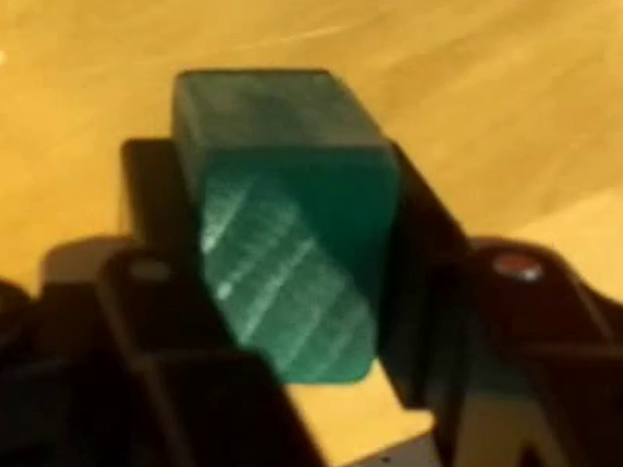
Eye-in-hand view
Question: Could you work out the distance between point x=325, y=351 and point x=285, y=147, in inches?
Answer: 1.1

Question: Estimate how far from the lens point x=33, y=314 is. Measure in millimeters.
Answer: 118

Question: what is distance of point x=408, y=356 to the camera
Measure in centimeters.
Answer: 14.8

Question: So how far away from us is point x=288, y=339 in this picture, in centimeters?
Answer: 15.2

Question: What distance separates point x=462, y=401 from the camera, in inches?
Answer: 5.1

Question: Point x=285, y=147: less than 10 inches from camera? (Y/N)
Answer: Y.

